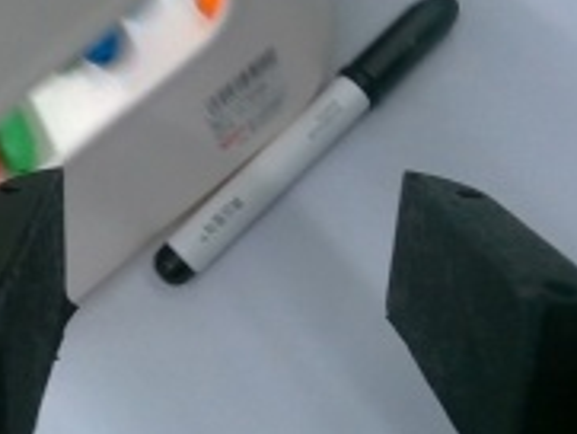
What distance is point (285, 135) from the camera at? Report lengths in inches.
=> Approximately 8.9 in.
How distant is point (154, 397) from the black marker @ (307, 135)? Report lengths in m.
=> Roughly 0.096 m in a straight line.
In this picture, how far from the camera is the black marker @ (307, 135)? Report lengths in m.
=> Its depth is about 0.226 m.
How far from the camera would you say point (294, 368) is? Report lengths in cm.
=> It's 21.5 cm away.
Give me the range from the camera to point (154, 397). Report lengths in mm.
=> Maybe 218 mm.
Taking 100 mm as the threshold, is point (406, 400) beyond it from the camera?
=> Yes
